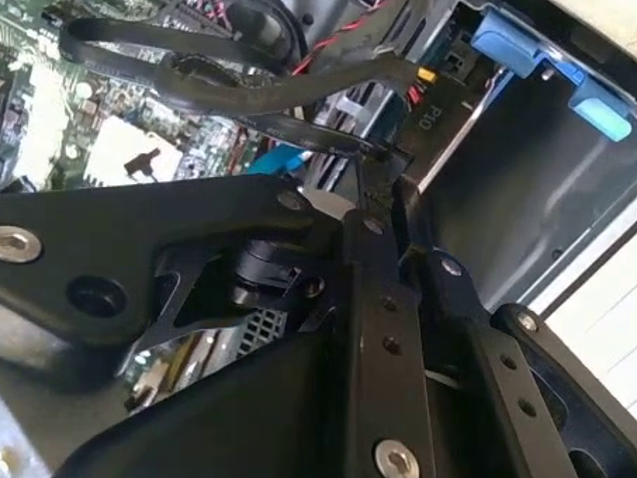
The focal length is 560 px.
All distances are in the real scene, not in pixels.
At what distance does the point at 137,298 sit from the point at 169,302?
20 mm

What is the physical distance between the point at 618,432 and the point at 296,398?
55mm

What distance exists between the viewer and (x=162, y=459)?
62 millimetres

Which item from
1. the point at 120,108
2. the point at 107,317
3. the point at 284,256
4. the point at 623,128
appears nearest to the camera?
the point at 107,317

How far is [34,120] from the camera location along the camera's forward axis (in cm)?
31.8

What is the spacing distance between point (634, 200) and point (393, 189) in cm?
6.4

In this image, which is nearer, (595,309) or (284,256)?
(284,256)

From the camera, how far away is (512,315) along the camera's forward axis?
113mm

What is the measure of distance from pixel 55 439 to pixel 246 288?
0.047 m

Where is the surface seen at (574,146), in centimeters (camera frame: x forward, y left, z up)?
(18.8, -9.0, 3.2)

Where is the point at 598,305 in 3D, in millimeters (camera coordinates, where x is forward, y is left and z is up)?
(363, -189, -45)

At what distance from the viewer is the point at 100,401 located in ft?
0.239

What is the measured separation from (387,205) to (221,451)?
7.8 centimetres

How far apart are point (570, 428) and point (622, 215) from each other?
0.071m

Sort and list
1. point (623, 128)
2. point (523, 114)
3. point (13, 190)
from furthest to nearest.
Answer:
point (13, 190), point (523, 114), point (623, 128)

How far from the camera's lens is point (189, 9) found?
26.9cm

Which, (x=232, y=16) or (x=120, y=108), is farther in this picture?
(x=120, y=108)

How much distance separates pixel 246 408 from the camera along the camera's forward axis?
7.3 centimetres

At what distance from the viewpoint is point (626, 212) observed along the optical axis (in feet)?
0.470

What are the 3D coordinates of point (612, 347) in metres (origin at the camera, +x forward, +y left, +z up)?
(0.380, -0.208, -0.077)

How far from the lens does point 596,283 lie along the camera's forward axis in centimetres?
35.4

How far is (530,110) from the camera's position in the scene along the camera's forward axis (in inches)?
9.00

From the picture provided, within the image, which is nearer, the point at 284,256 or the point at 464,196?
the point at 284,256
